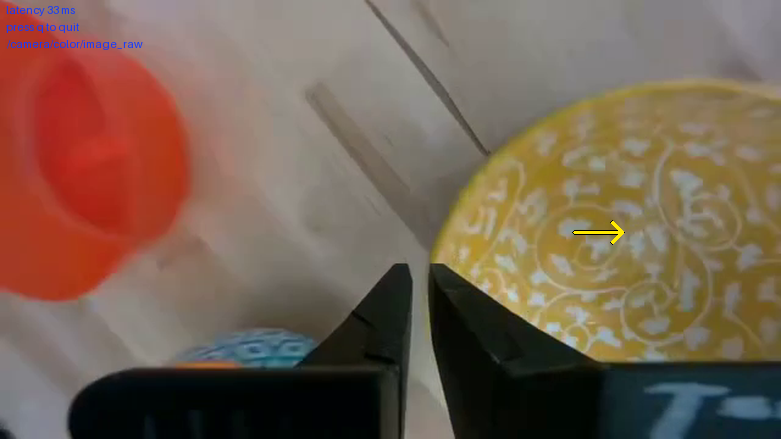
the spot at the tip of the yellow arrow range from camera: 14.7 centimeters
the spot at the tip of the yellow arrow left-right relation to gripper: Right
